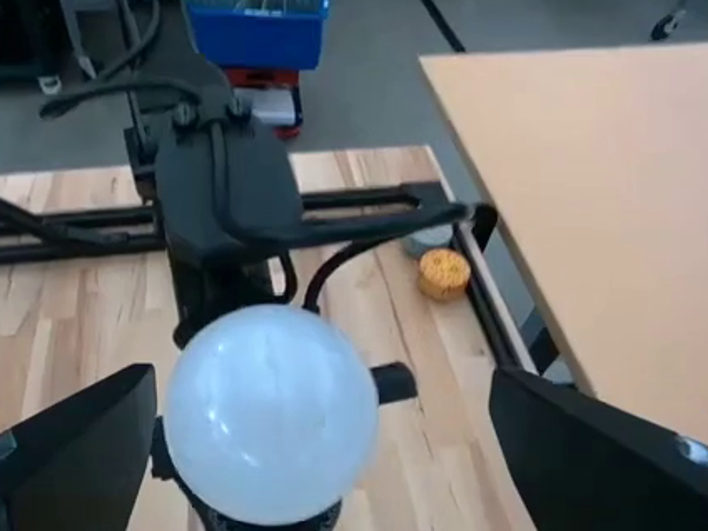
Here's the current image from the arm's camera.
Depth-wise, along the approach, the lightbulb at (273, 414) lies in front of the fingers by 4.3 cm.
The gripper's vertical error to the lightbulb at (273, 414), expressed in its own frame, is 3.6 cm down.
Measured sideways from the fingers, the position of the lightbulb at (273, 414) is 1.1 cm to the left.
